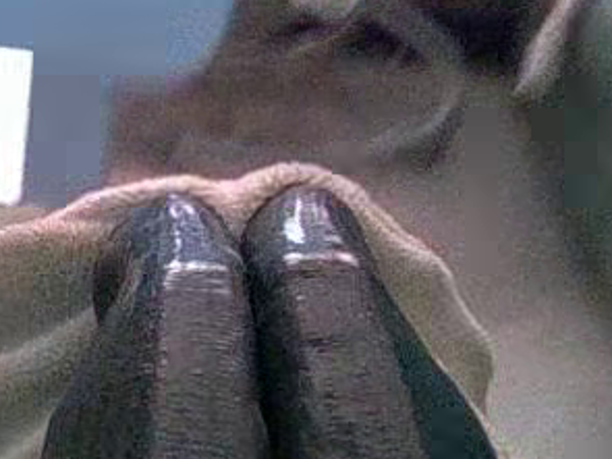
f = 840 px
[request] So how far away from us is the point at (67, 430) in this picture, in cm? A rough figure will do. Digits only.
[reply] 7
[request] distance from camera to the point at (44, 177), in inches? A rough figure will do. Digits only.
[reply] 17
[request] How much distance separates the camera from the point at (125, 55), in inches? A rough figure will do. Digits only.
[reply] 16
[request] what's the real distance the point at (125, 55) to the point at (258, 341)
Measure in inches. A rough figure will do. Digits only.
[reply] 14
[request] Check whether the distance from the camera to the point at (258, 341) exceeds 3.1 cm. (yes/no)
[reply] Yes
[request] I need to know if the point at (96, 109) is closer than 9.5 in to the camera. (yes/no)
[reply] No
